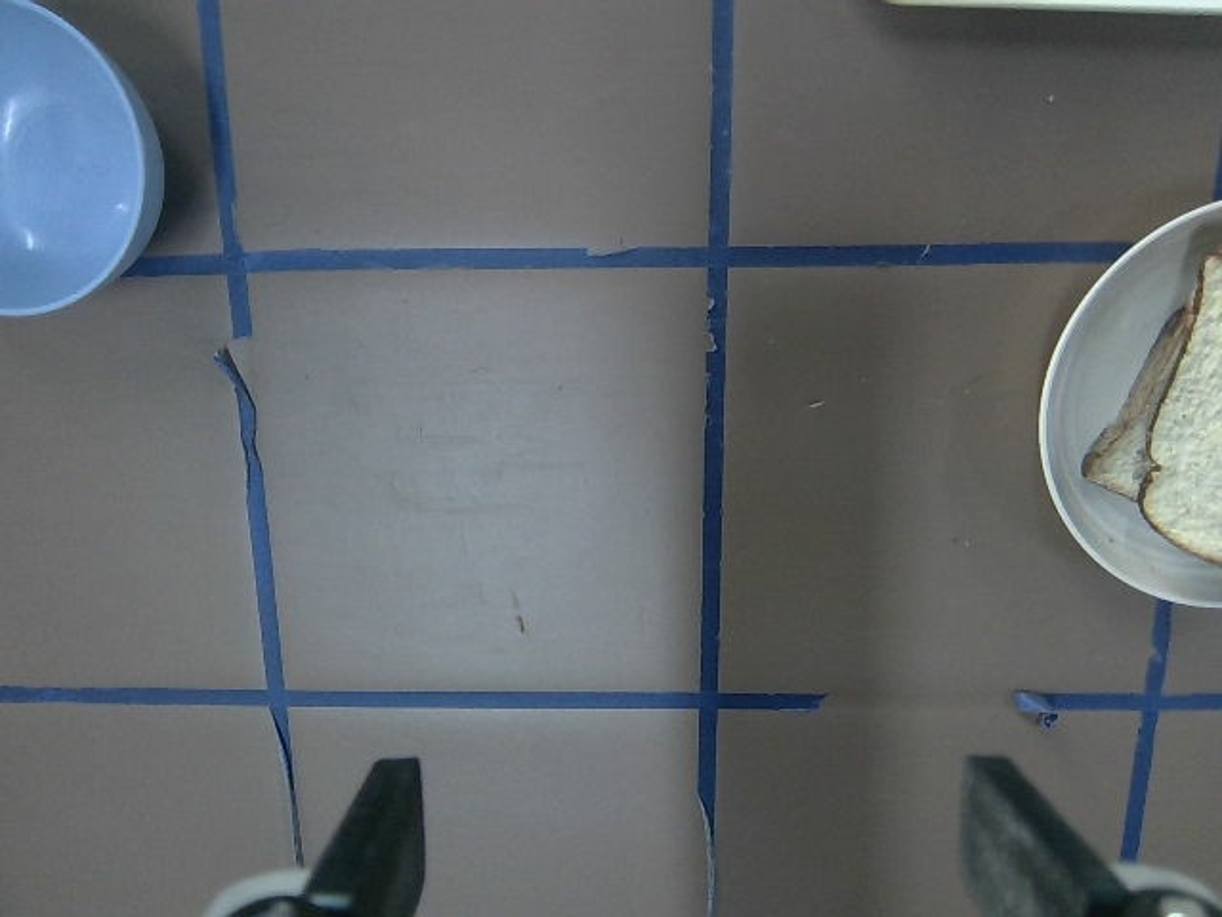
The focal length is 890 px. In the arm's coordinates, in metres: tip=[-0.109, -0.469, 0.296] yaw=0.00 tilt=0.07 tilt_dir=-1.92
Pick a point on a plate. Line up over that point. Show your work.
Plate: at (1110, 335)
Where the gripper would land: (658, 465)
Offset right in the picture ≈ 0.224 m
Offset up in the picture ≈ 0.063 m
Picture right, in the arm's axes = (cos(yaw), sin(yaw)) = (cos(0.00), sin(0.00)) = (1.000, 0.000)
Picture up, in the arm's axes = (-sin(yaw), cos(yaw)) = (0.000, 1.000)
Move = offset right × picture right + offset up × picture up = 0.224 × (1.000, 0.000) + 0.063 × (0.000, 1.000) = (0.224, 0.063) m
Target = tip + move = (-0.109, -0.469) + (0.224, 0.063) = (0.115, -0.406) m
Distance to move = √(0.224² + 0.063²) = 0.233 m
Already lined up (within 0.02 m)? 0.233 ≥ 0.02, so no
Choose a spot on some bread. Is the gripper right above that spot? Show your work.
Bread: at (1180, 488)
Where the gripper would land: (658, 465)
Offset right in the picture ≈ 0.255 m
Offset up in the picture ≈ -0.011 m
Picture right, in the arm's axes = (cos(yaw), sin(yaw)) = (cos(0.00), sin(0.00)) = (1.000, 0.000)
Picture up, in the arm's axes = (-sin(yaw), cos(yaw)) = (0.000, 1.000)
Move = offset right × picture right + offset up × picture up = 0.255 × (1.000, 0.000) + (-0.011) × (0.000, 1.000) = (0.255, -0.011) m
Target = tip + move = (-0.109, -0.469) + (0.255, -0.011) = (0.146, -0.480) m
Distance to move = √(0.255² + (-0.011)²) = 0.255 m
Lined up (within 0.02 m)? 0.255 ≥ 0.02, so no
